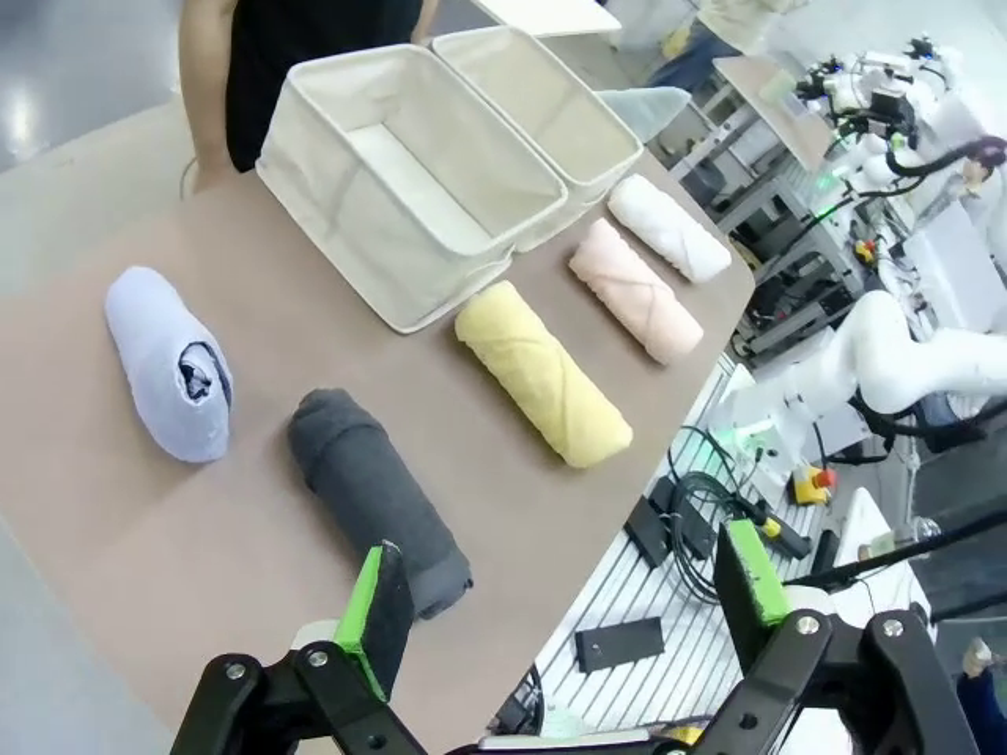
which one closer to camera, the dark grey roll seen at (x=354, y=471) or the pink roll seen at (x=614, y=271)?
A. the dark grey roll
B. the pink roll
A
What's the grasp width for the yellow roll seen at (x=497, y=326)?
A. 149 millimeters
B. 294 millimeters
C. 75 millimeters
C
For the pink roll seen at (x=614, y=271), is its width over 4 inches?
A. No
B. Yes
A
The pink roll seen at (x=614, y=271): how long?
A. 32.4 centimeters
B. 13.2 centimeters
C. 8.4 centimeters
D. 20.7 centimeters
D
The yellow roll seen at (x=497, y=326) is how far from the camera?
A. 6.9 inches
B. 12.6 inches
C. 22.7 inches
C
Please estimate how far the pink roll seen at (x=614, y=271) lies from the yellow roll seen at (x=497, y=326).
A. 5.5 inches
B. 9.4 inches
B
